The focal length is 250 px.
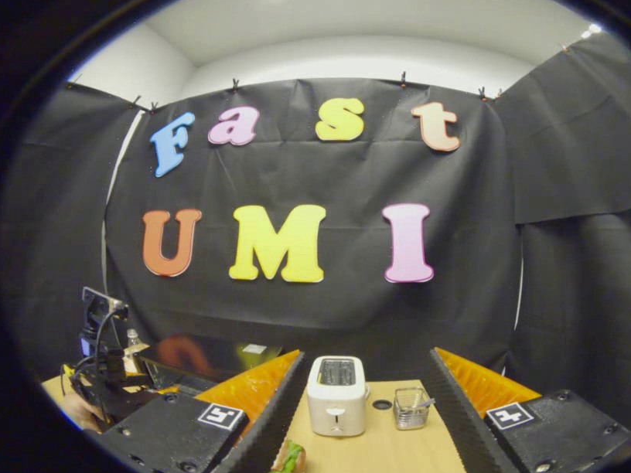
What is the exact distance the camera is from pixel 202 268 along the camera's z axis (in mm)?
869

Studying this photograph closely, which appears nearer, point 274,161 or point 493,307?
point 493,307

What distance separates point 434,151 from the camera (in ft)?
2.667

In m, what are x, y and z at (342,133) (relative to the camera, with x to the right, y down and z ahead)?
(0.088, -0.462, 0.895)

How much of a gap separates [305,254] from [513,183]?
83.7 centimetres

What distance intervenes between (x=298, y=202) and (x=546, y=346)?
3.324 ft

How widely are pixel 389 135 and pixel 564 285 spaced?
2.803 ft

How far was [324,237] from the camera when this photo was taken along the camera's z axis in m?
0.838

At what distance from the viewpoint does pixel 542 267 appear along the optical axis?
20.88 inches

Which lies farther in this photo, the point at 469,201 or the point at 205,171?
the point at 205,171

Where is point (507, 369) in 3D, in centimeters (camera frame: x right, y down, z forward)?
(69.2, 55.7, 57.6)

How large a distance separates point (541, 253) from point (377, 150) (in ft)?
2.340

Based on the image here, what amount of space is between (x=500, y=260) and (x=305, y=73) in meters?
1.307

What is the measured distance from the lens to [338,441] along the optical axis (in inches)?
14.34

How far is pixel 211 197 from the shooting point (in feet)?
2.949

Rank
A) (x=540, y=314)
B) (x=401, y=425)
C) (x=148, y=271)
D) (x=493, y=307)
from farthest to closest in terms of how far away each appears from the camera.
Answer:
1. (x=148, y=271)
2. (x=493, y=307)
3. (x=540, y=314)
4. (x=401, y=425)

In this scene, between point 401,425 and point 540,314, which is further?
point 540,314

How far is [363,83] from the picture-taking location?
0.927 meters

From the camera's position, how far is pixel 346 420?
1.252ft

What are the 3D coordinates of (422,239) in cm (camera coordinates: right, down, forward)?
(35.4, 0.9, 76.9)

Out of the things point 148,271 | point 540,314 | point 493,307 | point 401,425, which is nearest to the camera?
point 401,425

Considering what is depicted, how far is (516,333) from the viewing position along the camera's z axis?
0.598 metres

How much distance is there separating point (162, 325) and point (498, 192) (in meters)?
1.440
